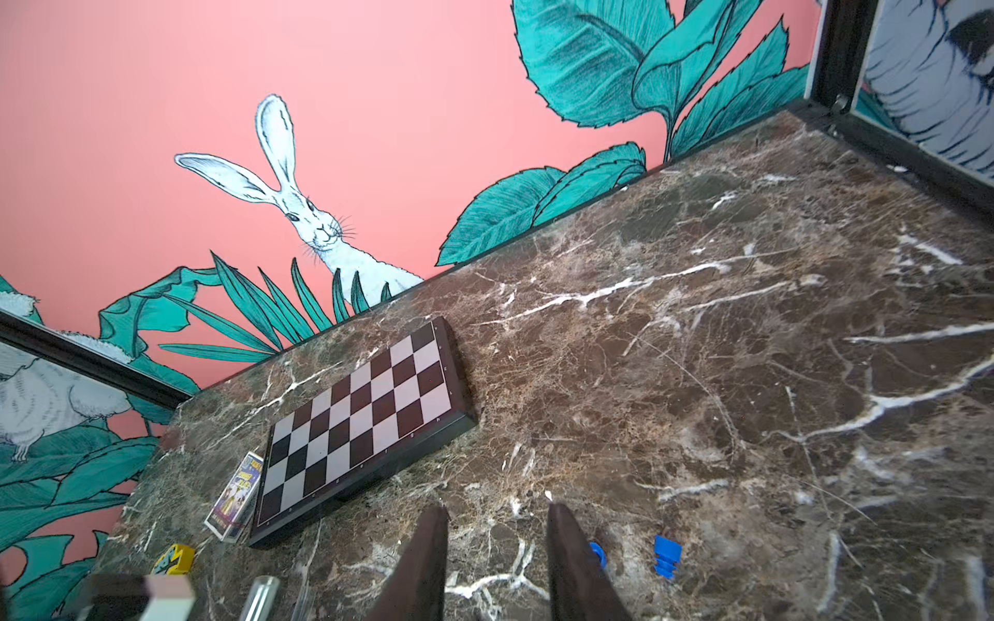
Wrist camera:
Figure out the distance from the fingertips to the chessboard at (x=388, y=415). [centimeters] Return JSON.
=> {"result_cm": 31.3}
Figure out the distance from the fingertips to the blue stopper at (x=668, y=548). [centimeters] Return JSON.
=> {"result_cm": 20.1}
